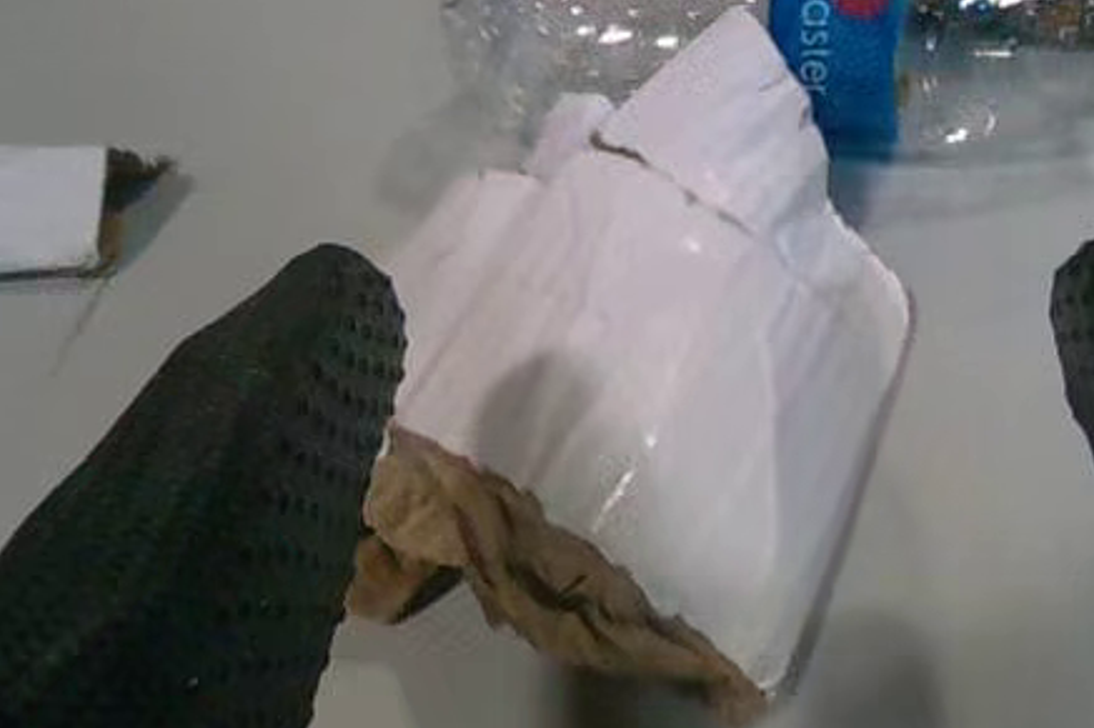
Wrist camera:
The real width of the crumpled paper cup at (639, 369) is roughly 0.084 meters.
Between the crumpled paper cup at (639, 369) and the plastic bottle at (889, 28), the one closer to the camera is the crumpled paper cup.
